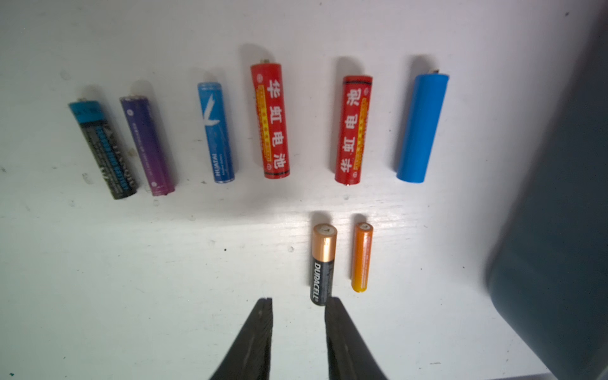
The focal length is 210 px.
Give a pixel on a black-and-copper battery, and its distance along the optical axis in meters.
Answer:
(323, 263), 0.122 meters

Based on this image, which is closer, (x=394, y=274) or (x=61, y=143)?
(x=61, y=143)

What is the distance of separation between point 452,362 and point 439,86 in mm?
219

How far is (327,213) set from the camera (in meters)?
0.126

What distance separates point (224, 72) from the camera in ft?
0.318

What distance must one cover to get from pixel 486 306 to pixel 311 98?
19.8 cm

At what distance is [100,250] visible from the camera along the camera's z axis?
12.1 centimetres

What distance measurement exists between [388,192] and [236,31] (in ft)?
0.353

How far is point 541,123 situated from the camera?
0.117m

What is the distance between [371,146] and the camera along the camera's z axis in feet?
0.375

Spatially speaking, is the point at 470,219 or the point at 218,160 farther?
the point at 470,219

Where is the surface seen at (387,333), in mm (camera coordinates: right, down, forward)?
(67, 106, 166)

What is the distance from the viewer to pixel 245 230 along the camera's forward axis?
0.411 ft

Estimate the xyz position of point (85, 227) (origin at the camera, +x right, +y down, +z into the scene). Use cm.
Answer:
(-11.8, 2.1, 11.6)

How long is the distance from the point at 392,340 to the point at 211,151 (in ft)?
0.612

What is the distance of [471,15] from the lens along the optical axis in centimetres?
9.7

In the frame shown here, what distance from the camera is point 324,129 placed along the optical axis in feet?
0.358

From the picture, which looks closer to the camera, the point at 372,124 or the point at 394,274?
the point at 372,124
